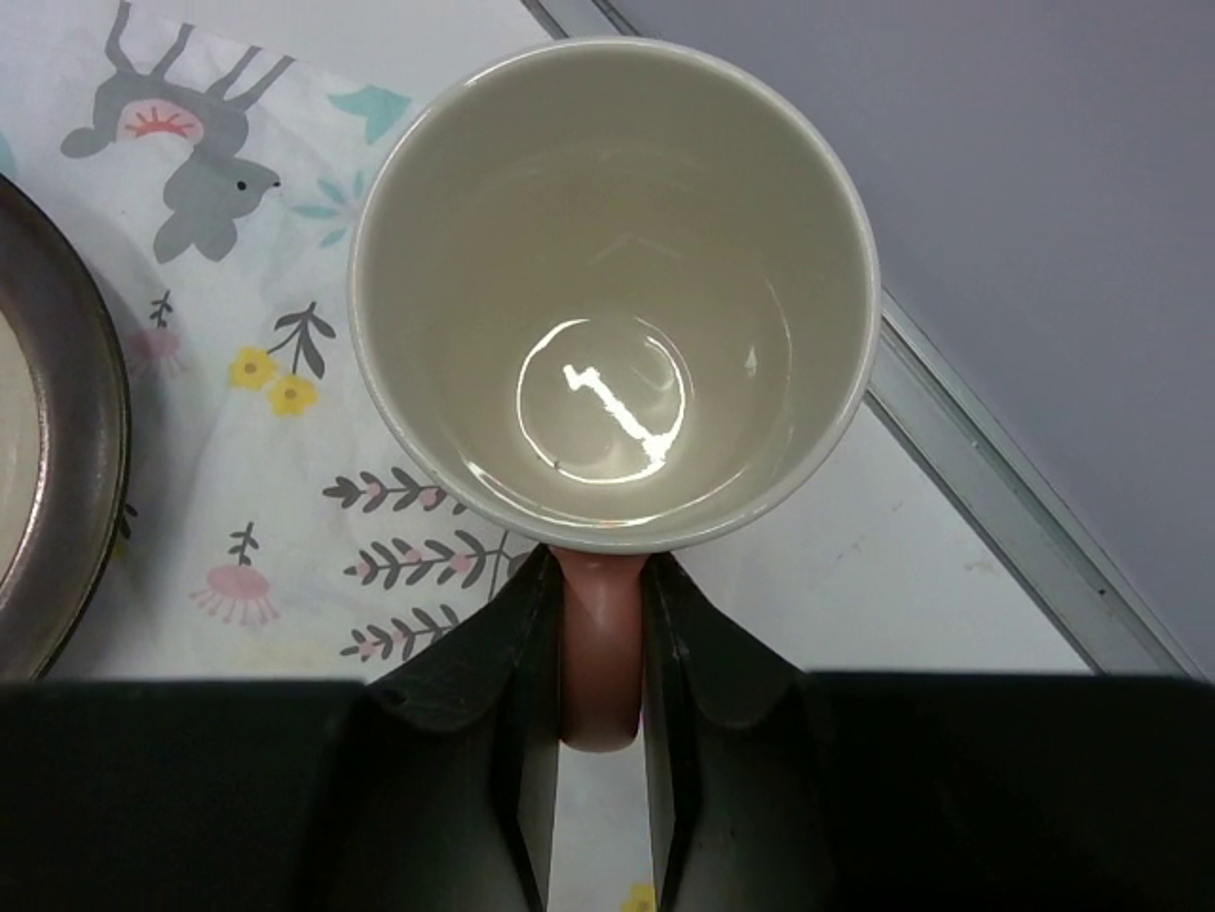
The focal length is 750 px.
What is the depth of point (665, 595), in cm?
10.9
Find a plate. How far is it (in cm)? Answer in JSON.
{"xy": [65, 409], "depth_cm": 20.6}
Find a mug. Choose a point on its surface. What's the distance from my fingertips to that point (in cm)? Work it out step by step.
Where the fingertips would meet: at (600, 558), depth ≈ 14.9 cm
Mug: at (617, 312), depth ≈ 15.0 cm
Forward = object depth - fingertip depth = 15.0 - 14.9 = 0.1 cm
Right of the fingertips ≈ 0.3 cm
Down from the fingertips ≈ -4.9 cm
Total distance = √(forward² + right² + down²) = √(0.1² + 0.3² + (-4.9)²) = 4.9 cm
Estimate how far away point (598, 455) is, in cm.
15.1
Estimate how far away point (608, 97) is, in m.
0.119
